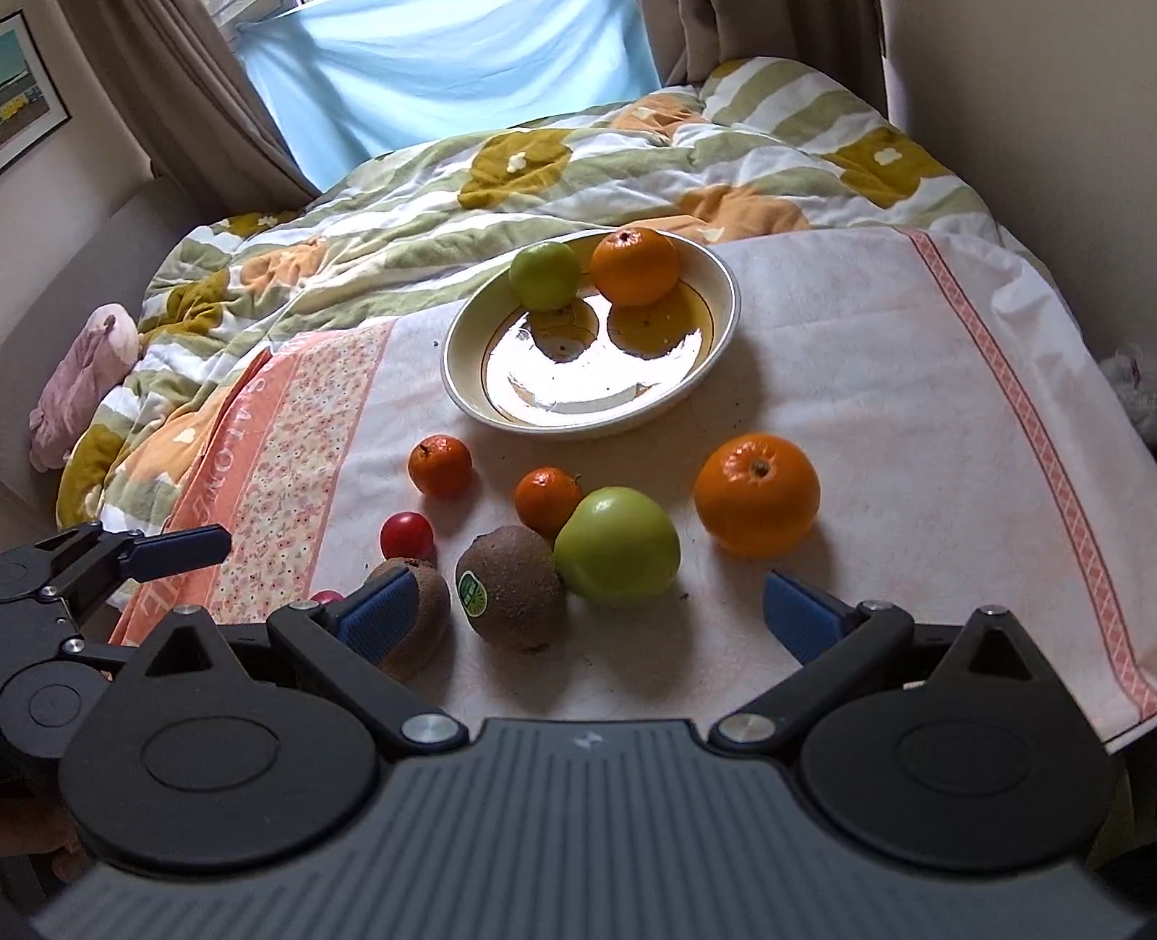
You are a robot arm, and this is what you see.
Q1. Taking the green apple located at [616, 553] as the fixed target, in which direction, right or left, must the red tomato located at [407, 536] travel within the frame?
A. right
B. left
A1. A

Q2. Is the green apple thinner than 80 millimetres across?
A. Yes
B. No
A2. A

